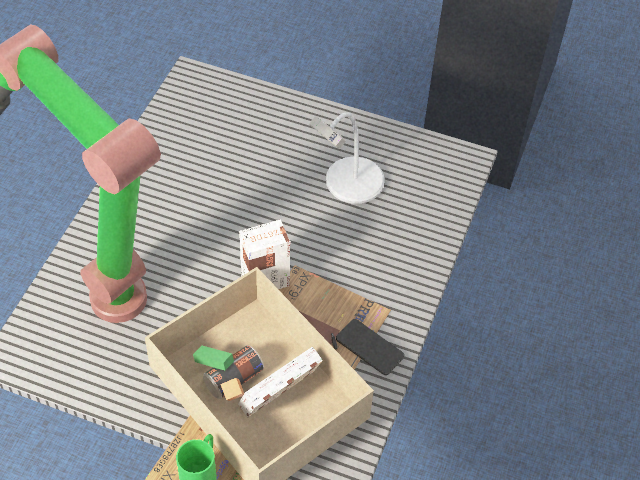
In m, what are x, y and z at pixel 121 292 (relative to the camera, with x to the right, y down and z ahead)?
(-0.439, 0.116, 2.525)

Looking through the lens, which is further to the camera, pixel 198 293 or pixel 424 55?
pixel 424 55

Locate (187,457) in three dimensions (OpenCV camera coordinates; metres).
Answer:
(-0.272, 0.447, 2.344)

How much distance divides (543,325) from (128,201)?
1.799 metres

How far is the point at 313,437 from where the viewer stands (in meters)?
2.322

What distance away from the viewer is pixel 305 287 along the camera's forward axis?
105.00 inches

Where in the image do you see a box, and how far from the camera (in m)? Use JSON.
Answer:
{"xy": [267, 252], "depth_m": 2.528}

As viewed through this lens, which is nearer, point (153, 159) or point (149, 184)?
point (153, 159)

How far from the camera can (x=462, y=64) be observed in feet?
11.712

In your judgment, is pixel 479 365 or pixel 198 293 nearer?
pixel 198 293

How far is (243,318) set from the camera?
8.554 ft

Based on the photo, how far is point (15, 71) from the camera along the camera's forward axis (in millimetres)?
2365

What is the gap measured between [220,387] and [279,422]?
0.486 ft

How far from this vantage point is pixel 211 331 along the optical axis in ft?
8.478

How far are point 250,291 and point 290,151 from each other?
480 mm

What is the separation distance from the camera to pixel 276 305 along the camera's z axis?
2.559 m

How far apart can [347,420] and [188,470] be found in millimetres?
347

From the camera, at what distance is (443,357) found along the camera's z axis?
352.7 centimetres
